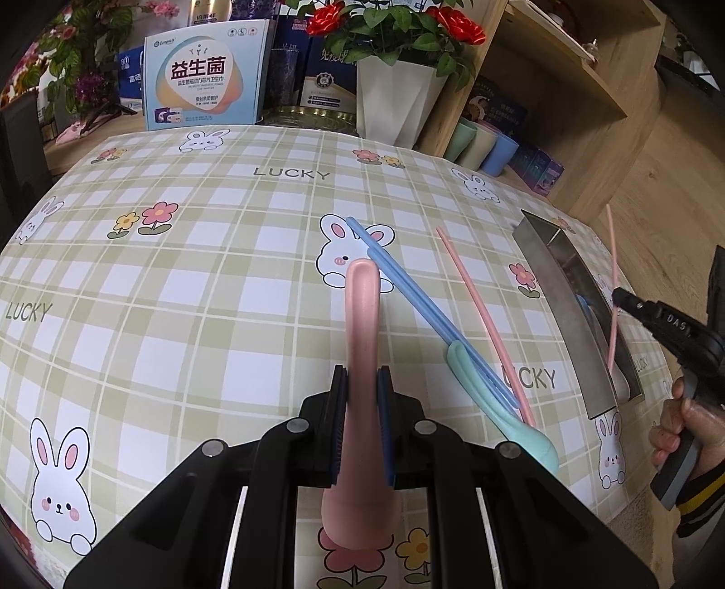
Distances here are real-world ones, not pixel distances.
As the crow flies, the point at <385, 230> to the point at <161, 103> is 56.5 centimetres.
The camera sees the point at <277, 227> at a depth of 23.9 centimetres.
The point at <180, 374> and the point at <324, 219> are 18.9 centimetres apart.
Of the point at <370, 253> and the point at <161, 103>, the one sitting further away is the point at <161, 103>.
Measured from the camera, the point at <324, 219> is 26.2 centimetres away.
Between the point at <529, 162> and the point at <180, 374>, the object deeper in the scene is the point at <529, 162>.
